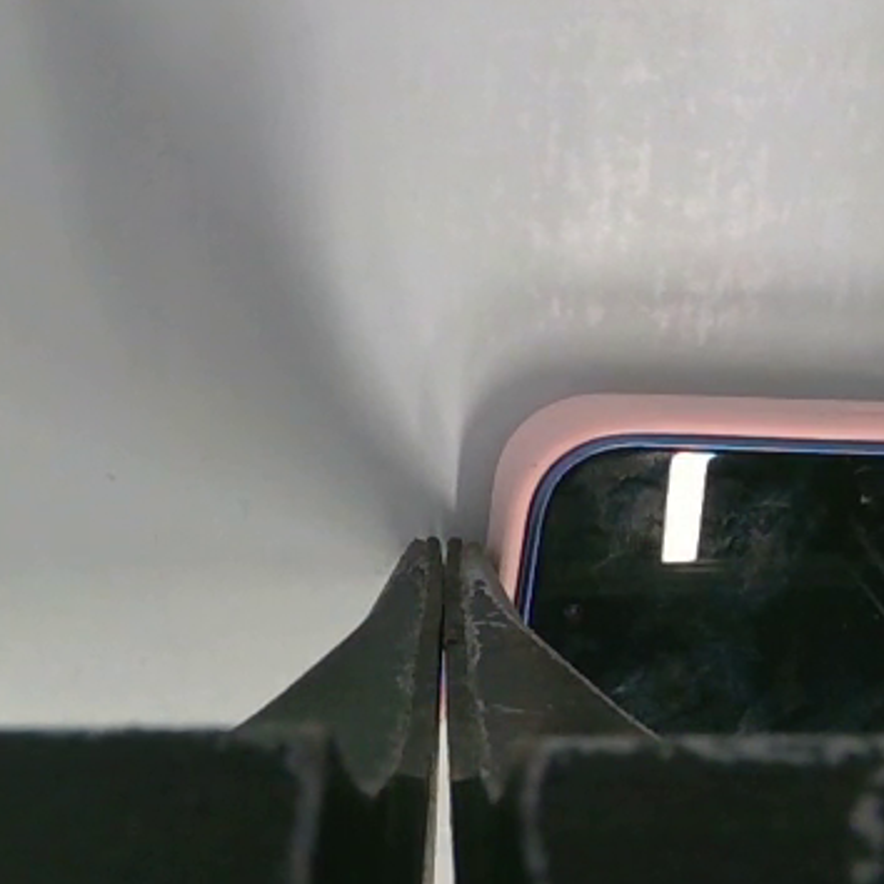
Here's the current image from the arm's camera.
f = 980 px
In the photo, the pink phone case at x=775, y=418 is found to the right of the gripper.
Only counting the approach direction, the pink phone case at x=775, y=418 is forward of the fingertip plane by 8 millimetres.
